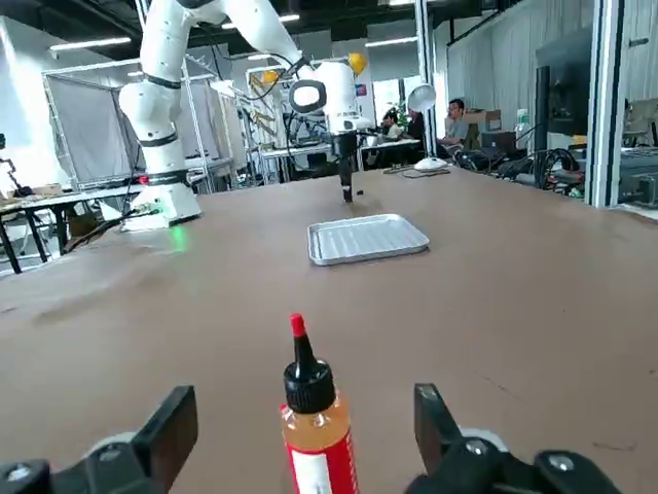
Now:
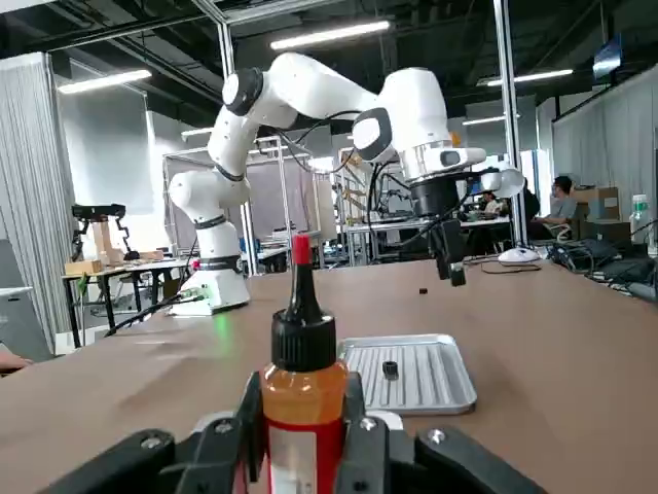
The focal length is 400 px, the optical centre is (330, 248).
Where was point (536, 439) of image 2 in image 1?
[470, 255]
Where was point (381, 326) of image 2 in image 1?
[336, 216]
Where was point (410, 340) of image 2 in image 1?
[366, 219]
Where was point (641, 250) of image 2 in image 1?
[522, 154]
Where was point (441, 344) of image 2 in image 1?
[390, 219]
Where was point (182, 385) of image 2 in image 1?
[185, 268]
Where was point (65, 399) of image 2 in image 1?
[78, 290]
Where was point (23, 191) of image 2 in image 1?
out of view
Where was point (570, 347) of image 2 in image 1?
[481, 213]
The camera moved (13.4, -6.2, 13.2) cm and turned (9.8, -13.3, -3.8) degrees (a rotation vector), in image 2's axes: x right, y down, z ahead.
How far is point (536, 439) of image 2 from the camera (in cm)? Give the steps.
In image 1: (470, 255)
Lens distortion: small
With the camera's turn undone = (470, 255) rotated by (-9.8, 13.3, 3.8) degrees = (587, 344)
Parallax in y = 344 - 439 = -95 px
Pixels from centre = 344 - 248 = 96 px
Depth = (focal length * move down - pixels from centre * move ahead) / parallax = (400 * (-6.2) - 96 * 13.2) / (-95) = (-2480 - 1267.2) / (-95) = -3747.2 / (-95) = 39.4 cm
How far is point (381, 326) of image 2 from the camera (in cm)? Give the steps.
In image 1: (336, 216)
Lens distortion: small
With the camera's turn undone = (336, 216) rotated by (-9.8, 13.3, 3.8) degrees = (431, 289)
Parallax in x = 431 - 381 = 50 px
Pixels from centre = 431 - 330 = 101 px
Depth = (focal length * move right - pixels from centre * move ahead) / parallax = (400 * 13.4 - 101 * 13.2) / 50 = (5360 - 1333.2) / 50 = 4026.8 / 50 = 80.5 cm
